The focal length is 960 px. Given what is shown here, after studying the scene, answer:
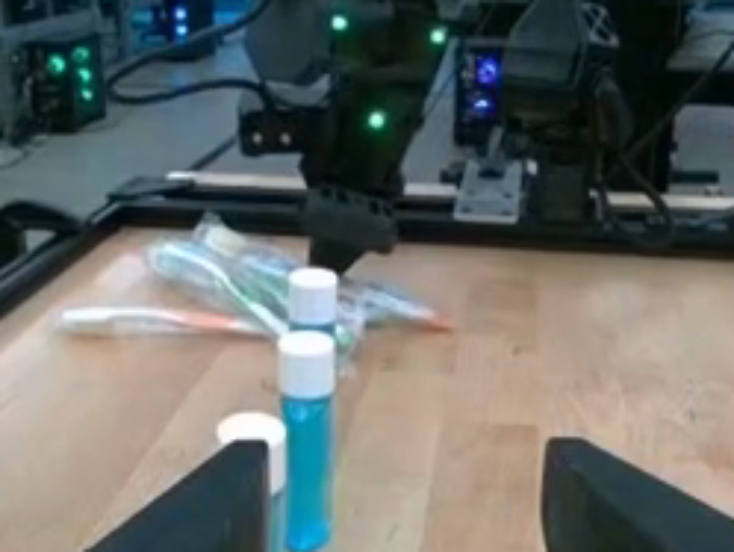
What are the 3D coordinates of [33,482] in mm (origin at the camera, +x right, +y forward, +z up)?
(-163, 454, -101)

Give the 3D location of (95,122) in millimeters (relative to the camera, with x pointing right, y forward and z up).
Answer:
(-1400, 4858, 786)

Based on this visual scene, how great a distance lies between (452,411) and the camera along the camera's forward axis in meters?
0.53

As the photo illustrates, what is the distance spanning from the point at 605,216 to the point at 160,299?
35.8 cm

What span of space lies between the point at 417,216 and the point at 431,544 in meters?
0.42

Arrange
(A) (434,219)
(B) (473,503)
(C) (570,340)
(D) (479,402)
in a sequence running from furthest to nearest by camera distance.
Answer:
(A) (434,219)
(C) (570,340)
(D) (479,402)
(B) (473,503)

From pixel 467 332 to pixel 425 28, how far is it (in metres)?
0.20

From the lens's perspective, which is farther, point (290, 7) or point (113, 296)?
point (113, 296)

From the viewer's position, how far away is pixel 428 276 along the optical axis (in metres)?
0.72

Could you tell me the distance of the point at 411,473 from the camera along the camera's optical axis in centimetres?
46.6

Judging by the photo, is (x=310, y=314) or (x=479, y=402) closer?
(x=310, y=314)

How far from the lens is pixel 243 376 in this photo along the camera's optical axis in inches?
22.33

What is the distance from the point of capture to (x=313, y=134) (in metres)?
0.61

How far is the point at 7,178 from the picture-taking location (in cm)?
389.0

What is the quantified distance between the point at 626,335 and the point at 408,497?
0.24m

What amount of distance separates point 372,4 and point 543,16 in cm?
21.2

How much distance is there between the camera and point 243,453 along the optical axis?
9.8cm

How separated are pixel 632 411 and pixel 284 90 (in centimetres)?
27.8

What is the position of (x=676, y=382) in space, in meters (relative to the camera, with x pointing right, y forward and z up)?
(0.179, 0.562, -0.062)

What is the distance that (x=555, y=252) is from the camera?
2.546ft

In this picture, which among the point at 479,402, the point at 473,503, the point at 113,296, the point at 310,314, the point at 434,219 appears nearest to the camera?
the point at 310,314

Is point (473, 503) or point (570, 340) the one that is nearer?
point (473, 503)

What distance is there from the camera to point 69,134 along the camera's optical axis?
4.74m
